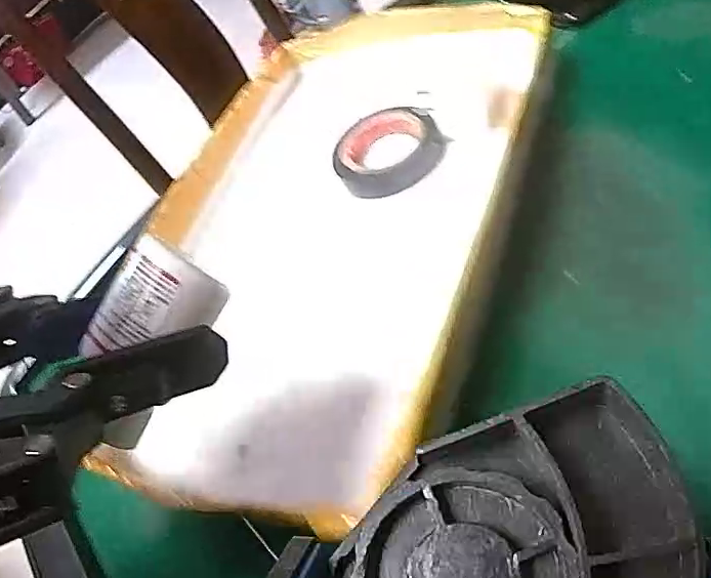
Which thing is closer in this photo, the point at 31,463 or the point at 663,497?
the point at 663,497

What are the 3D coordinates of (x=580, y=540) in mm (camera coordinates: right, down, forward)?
(36, 41, 92)

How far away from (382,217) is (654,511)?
0.794 ft

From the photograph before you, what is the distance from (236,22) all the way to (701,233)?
106.32 inches

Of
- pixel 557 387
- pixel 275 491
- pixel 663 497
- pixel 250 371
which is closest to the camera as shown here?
pixel 663 497

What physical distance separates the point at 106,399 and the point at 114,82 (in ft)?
10.210

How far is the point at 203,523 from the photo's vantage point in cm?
26.6

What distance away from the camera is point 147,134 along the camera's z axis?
2295 millimetres

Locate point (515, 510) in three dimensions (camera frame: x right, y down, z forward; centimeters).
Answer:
(2.6, 3.7, 9.9)

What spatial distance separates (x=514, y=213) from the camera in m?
0.289

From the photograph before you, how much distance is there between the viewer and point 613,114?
304 millimetres

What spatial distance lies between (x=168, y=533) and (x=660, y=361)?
0.751 ft

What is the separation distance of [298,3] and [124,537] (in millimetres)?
2066

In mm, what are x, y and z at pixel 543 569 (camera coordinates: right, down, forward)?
(30, 46, 93)

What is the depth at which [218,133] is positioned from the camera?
1.210 ft

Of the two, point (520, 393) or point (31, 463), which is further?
point (520, 393)

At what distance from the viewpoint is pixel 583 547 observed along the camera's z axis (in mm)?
91

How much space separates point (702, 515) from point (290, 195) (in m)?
0.270

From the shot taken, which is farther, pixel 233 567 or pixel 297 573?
pixel 233 567

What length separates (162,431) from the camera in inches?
11.70

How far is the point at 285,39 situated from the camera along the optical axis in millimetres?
1048

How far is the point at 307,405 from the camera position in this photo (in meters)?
0.272

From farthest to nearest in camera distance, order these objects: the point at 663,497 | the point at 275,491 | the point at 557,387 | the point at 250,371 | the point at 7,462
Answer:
1. the point at 250,371
2. the point at 275,491
3. the point at 557,387
4. the point at 7,462
5. the point at 663,497
